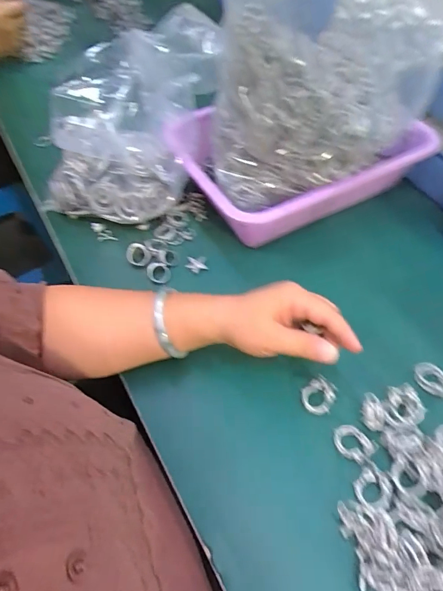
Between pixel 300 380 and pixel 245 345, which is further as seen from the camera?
pixel 300 380

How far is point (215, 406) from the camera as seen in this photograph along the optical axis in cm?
37.8

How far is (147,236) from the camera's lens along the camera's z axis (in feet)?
1.564

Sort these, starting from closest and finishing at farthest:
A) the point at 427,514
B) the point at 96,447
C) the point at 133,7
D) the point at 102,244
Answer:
the point at 96,447 → the point at 427,514 → the point at 102,244 → the point at 133,7

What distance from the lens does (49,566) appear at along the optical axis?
0.185 m

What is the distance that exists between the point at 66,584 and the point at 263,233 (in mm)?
349

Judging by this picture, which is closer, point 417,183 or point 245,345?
point 245,345

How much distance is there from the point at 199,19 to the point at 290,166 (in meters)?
0.391

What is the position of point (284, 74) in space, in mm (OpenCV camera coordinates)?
(56, -196, 334)

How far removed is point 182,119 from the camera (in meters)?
0.504

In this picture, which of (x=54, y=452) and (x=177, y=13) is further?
(x=177, y=13)

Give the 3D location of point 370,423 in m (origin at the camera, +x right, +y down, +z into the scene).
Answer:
(0.136, 0.117, 0.343)

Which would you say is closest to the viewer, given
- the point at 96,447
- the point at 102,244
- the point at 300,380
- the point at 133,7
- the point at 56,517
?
the point at 56,517

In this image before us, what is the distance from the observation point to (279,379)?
373 millimetres

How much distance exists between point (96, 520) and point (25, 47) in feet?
2.916

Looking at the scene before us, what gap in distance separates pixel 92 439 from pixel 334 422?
217mm

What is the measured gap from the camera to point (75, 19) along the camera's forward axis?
80.6 centimetres

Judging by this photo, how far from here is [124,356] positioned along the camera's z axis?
357mm

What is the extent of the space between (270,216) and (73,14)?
2.524ft

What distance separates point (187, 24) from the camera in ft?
2.077

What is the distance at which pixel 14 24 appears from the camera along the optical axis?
684 millimetres

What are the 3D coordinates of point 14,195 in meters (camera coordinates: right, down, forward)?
(-0.508, -0.245, 0.923)

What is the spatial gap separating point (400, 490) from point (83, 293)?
0.330m
